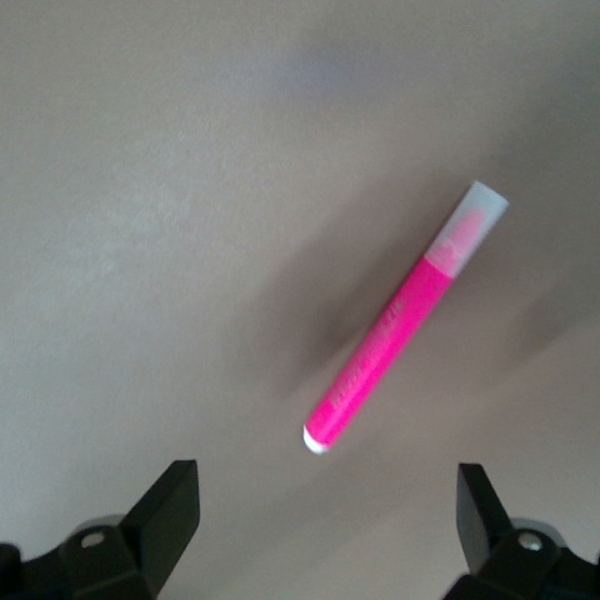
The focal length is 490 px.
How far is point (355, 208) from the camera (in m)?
0.188
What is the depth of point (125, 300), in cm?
19.8
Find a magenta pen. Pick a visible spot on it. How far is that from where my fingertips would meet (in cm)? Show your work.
Where the fingertips would meet: at (332, 478), depth ≈ 16.4 cm
Magenta pen: at (481, 205), depth ≈ 18.9 cm
Forward = object depth - fingertip depth = 18.9 - 16.4 = 2.5 cm
Right of the fingertips ≈ 5.7 cm
Down from the fingertips ≈ -9.7 cm
Total distance = sqrt(forward^2 + right^2 + down^2) = sqrt(2.5^2 + 5.7^2 + (-9.7)^2) = 11.5 cm
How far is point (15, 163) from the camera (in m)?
0.178
